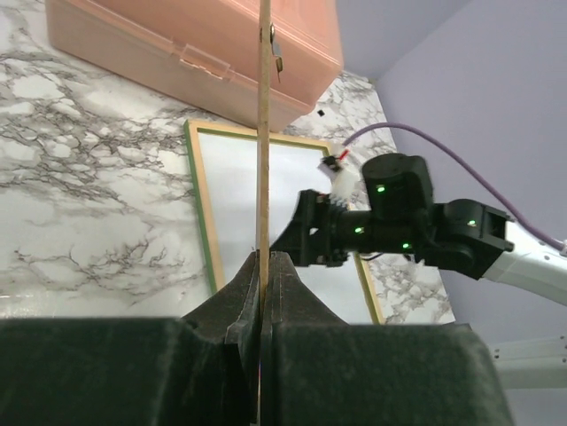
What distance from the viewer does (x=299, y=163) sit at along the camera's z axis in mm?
723

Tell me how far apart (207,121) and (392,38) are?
1.980 feet

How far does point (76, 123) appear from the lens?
48.7 cm

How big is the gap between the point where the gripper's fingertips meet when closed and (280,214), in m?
0.494

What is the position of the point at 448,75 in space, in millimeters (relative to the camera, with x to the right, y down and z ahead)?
(425, -368, 897)

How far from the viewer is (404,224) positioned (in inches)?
15.82

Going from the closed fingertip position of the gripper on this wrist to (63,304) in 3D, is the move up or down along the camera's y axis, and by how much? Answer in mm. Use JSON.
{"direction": "down", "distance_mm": 83}

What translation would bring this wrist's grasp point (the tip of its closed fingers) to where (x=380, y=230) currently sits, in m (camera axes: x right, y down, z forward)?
(0.121, -0.003, 0.271)

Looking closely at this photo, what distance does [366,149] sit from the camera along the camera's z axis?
89.9 cm

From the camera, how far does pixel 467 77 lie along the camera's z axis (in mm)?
861

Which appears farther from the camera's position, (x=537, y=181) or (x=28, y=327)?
(x=537, y=181)

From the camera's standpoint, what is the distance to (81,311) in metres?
0.410

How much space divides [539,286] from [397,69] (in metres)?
0.831

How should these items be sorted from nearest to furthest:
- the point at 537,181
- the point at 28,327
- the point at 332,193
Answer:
the point at 28,327 < the point at 332,193 < the point at 537,181

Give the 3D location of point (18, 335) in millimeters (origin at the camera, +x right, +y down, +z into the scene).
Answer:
(-26, 11, 33)

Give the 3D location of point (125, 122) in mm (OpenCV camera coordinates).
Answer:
(-247, -145, 531)

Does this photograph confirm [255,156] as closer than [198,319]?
No

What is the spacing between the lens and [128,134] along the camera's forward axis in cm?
52.7

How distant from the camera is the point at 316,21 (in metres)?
0.545

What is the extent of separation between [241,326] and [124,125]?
1.770 feet

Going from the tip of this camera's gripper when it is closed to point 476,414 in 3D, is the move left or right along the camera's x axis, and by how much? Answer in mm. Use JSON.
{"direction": "right", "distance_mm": 23}

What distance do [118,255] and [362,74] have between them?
87.7cm

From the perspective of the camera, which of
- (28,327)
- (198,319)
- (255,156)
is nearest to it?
(28,327)

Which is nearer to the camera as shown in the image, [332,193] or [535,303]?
[332,193]

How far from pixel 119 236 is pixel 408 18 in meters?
0.852

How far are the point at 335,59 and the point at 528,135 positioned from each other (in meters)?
0.511

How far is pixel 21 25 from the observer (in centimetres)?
49.4
